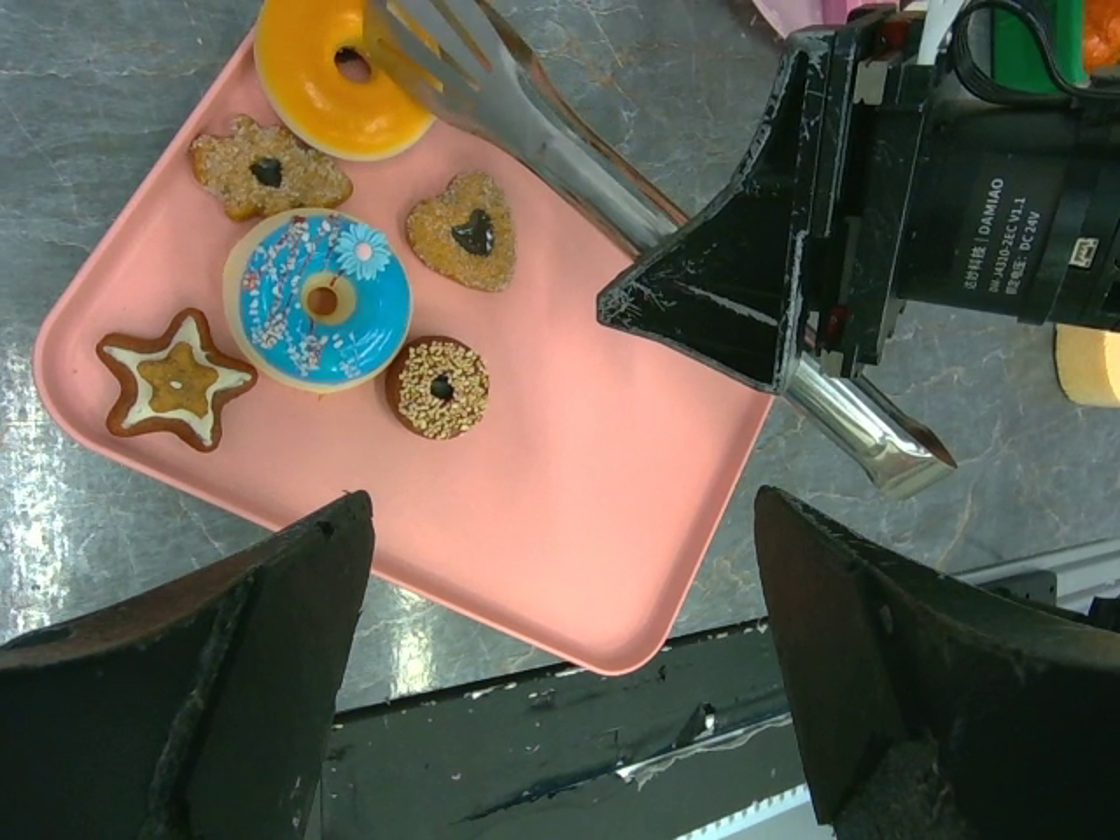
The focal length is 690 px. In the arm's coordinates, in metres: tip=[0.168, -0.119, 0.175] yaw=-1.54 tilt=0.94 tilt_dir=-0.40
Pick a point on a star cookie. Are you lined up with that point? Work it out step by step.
Star cookie: at (177, 380)
Spot straight below the gripper: (369, 453)
Error right in the picture ≈ -0.071 m
Error up in the picture ≈ 0.030 m
Picture right, in the arm's axes = (cos(yaw), sin(yaw)) = (cos(-1.54), sin(-1.54)) = (0.031, -1.000)
Picture up, in the arm's axes = (-sin(yaw), cos(yaw)) = (1.000, 0.031)
Move = error right × picture right + error up × picture up = -0.071 × (0.031, -1.000) + 0.030 × (1.000, 0.031) = (0.028, 0.072) m
Target = tip + move = (0.168, -0.119) + (0.028, 0.072) = (0.196, -0.047) m
Length of the move = √(0.028² + 0.072²) = 0.077 m
Lined up (within 0.02 m)? 0.077 ≥ 0.02, so no
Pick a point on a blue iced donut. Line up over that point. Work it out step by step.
Blue iced donut: at (317, 284)
Spot straight below the gripper: (369, 453)
Error right in the picture ≈ -0.026 m
Error up in the picture ≈ 0.066 m
Picture right, in the arm's axes = (cos(yaw), sin(yaw)) = (cos(-1.54), sin(-1.54)) = (0.031, -1.000)
Picture up, in the arm's axes = (-sin(yaw), cos(yaw)) = (1.000, 0.031)
Move = error right × picture right + error up × picture up = -0.026 × (0.031, -1.000) + 0.066 × (1.000, 0.031) = (0.065, 0.028) m
Target = tip + move = (0.168, -0.119) + (0.065, 0.028) = (0.233, -0.091) m
Length of the move = √(0.065² + 0.028²) = 0.071 m
Lined up before moving (within 0.02 m)? 0.071 ≥ 0.02, so no
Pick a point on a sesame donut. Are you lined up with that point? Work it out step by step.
Sesame donut: at (438, 380)
Spot straight below the gripper: (369, 453)
Error right in the picture ≈ 0.026 m
Error up in the picture ≈ 0.031 m
Picture right, in the arm's axes = (cos(yaw), sin(yaw)) = (cos(-1.54), sin(-1.54)) = (0.031, -1.000)
Picture up, in the arm's axes = (-sin(yaw), cos(yaw)) = (1.000, 0.031)
Move = error right × picture right + error up × picture up = 0.026 × (0.031, -1.000) + 0.031 × (1.000, 0.031) = (0.032, -0.025) m
Target = tip + move = (0.168, -0.119) + (0.032, -0.025) = (0.200, -0.144) m
Length of the move = √(0.032² + (-0.025)²) = 0.041 m
Lined up (within 0.02 m)? 0.041 ≥ 0.02, so no
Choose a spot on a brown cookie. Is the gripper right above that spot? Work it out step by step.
Brown cookie: at (461, 228)
Spot straight below the gripper: (369, 453)
Error right in the picture ≈ 0.037 m
Error up in the picture ≈ 0.097 m
Picture right, in the arm's axes = (cos(yaw), sin(yaw)) = (cos(-1.54), sin(-1.54)) = (0.031, -1.000)
Picture up, in the arm's axes = (-sin(yaw), cos(yaw)) = (1.000, 0.031)
Move = error right × picture right + error up × picture up = 0.037 × (0.031, -1.000) + 0.097 × (1.000, 0.031) = (0.098, -0.034) m
Target = tip + move = (0.168, -0.119) + (0.098, -0.034) = (0.266, -0.153) m
Length of the move = √(0.098² + (-0.034)²) = 0.104 m
Lined up (within 0.02 m)? 0.104 ≥ 0.02, so no
